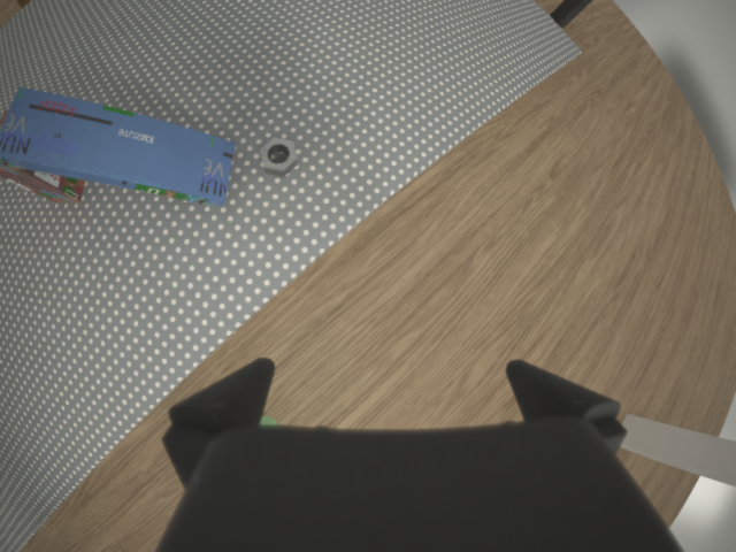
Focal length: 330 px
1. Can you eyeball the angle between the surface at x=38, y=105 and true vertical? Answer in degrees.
56
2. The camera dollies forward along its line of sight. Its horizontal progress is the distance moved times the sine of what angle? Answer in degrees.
13
